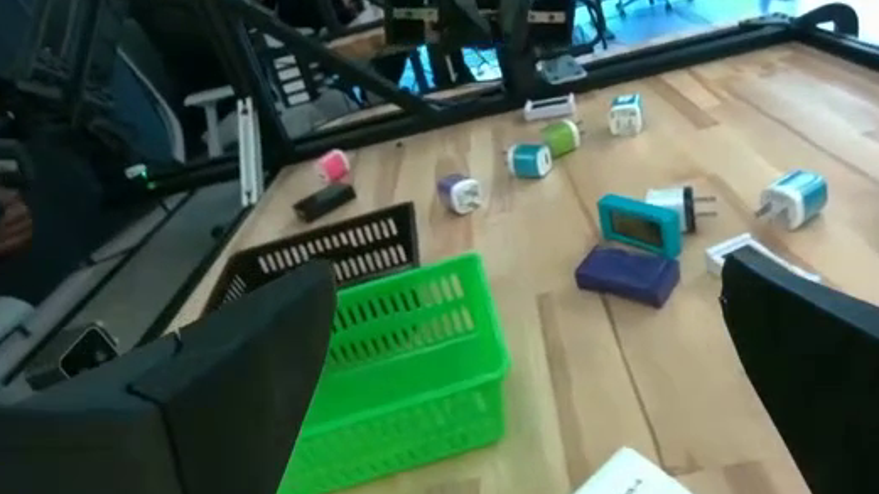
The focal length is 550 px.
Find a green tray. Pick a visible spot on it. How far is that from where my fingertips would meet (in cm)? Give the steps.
Where the fingertips would meet: at (541, 289), depth ≈ 10.9 cm
Green tray: at (407, 407), depth ≈ 26.5 cm
Ahead = object depth - fingertip depth = 26.5 - 10.9 = 15.6 cm
Right of the fingertips ≈ -4.9 cm
Down from the fingertips ≈ 8.3 cm
Straight-line distance = sqrt(ahead^2 + right^2 + down^2) = sqrt(15.6^2 + (-4.9)^2 + 8.3^2) = 18.3 cm
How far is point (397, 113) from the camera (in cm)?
79.1
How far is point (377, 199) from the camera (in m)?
0.605
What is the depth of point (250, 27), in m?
0.719
